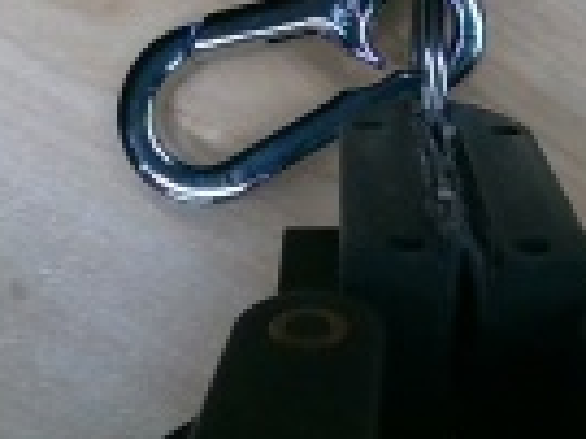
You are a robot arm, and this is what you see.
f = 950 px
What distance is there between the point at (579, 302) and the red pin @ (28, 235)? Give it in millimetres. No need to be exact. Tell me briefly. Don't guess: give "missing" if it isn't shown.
missing

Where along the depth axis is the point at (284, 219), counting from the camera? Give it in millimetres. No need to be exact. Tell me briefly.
In camera coordinates, the point at (284, 219) has a depth of 129 mm.

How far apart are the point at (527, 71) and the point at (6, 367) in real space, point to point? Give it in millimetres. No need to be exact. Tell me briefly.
The distance of the point at (527, 71) from the point at (6, 367) is about 81 mm.

